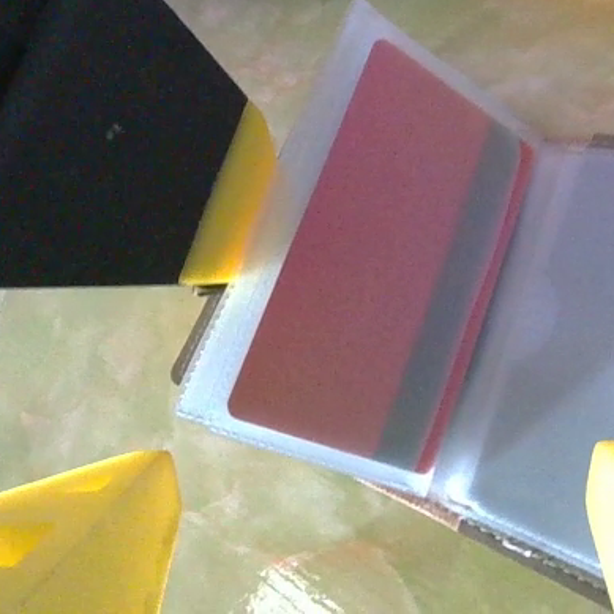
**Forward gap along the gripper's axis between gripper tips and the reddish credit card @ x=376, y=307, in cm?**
4.3 cm

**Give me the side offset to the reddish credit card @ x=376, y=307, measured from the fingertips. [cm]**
left 0.1 cm

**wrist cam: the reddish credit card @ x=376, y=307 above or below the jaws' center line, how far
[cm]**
up 0.4 cm

